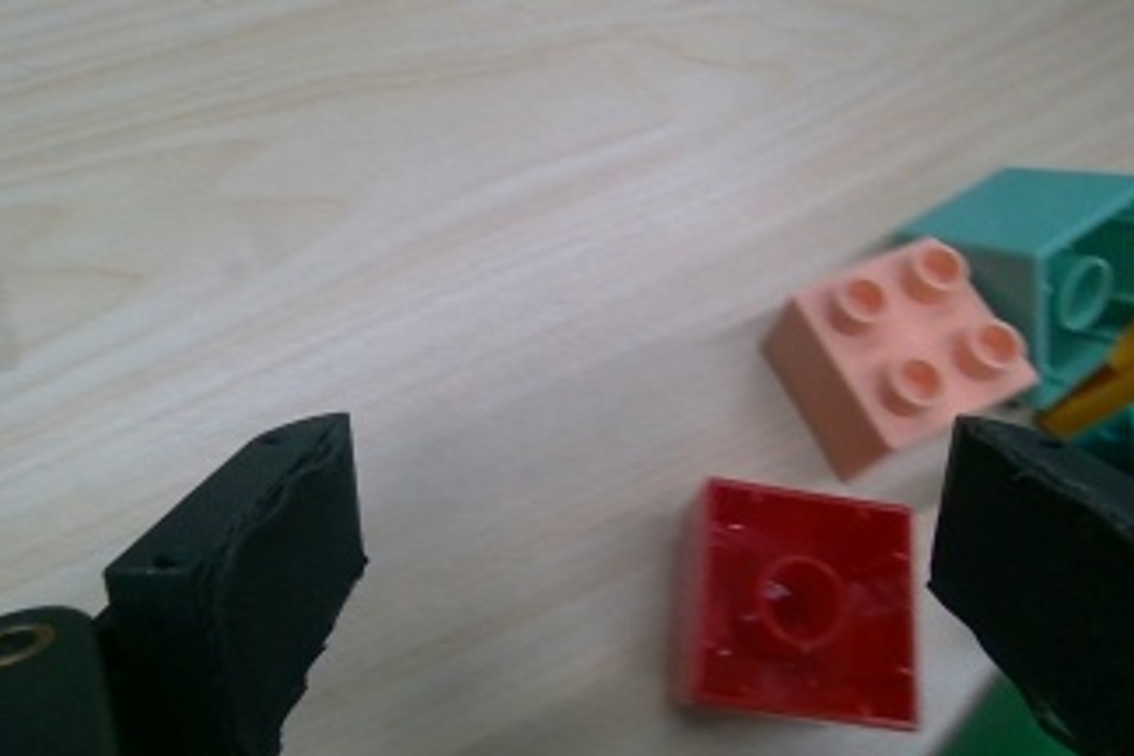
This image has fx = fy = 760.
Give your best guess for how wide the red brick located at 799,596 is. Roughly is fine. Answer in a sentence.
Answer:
I'd estimate 0.03 m.
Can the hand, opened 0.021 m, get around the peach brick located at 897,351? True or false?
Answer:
false
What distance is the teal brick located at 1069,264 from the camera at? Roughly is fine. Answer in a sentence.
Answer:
The depth is 0.13 m.
